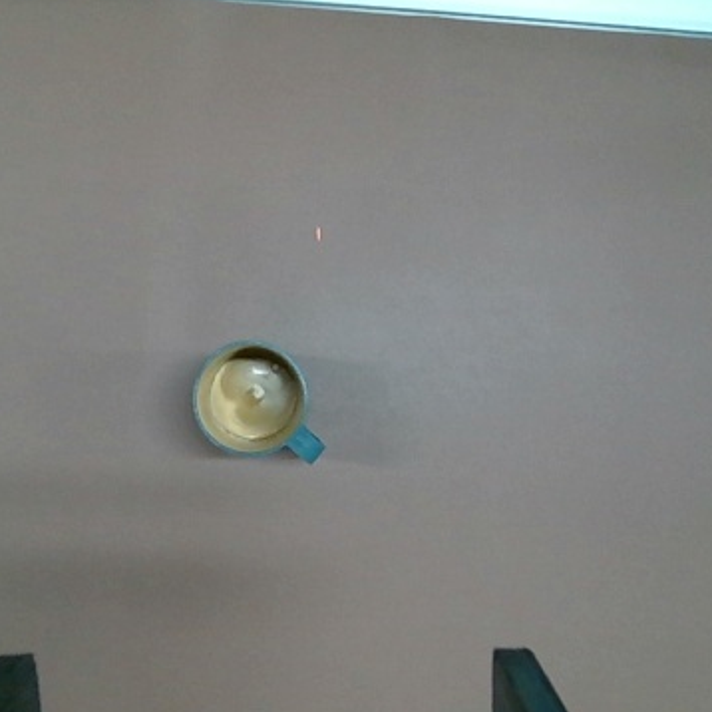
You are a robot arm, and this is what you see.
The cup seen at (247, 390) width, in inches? approximately 3.6 in
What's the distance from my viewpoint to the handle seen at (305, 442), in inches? approximately 24.5 in
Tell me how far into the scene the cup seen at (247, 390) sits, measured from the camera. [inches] approximately 25.0 in
